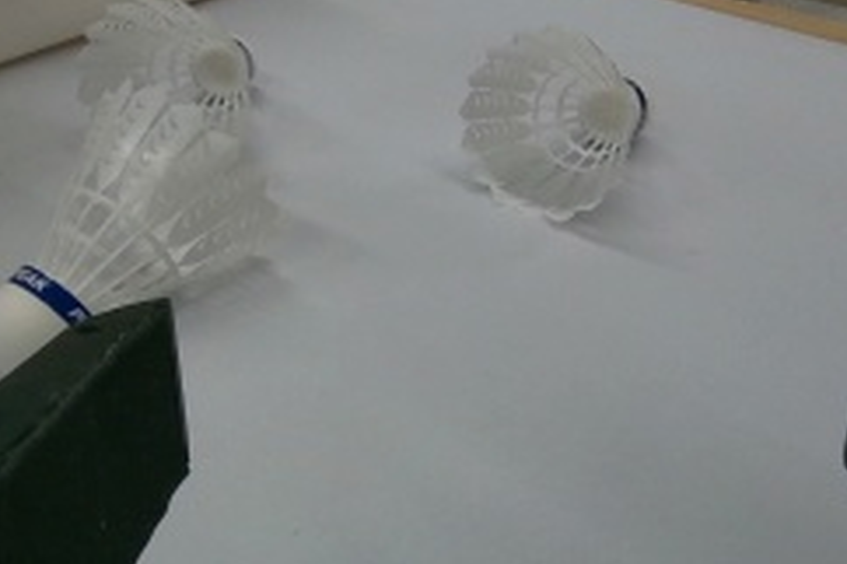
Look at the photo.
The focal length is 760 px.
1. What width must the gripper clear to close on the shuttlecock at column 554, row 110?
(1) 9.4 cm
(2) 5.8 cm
(2) 5.8 cm
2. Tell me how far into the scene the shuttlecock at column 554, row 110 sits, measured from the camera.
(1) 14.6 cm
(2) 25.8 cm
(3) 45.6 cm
(2) 25.8 cm
